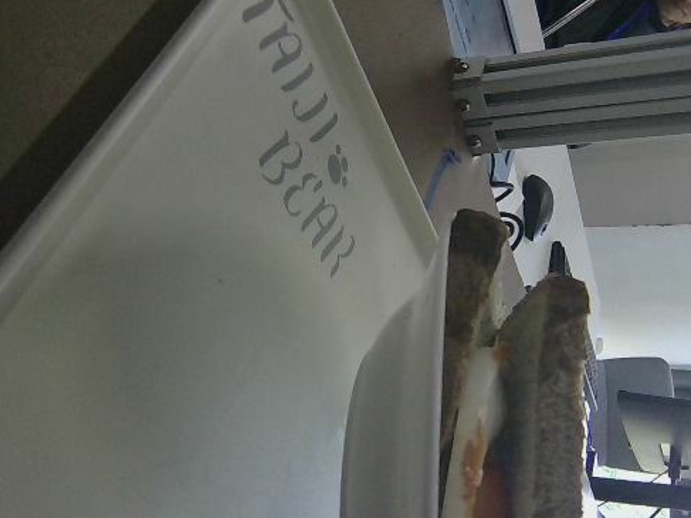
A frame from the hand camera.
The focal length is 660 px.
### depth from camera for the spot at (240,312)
0.255 m.

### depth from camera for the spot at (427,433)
0.158 m.

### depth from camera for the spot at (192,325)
0.233 m.

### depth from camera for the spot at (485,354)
0.186 m.

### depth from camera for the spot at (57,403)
0.186 m.

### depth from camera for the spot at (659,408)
1.025 m.

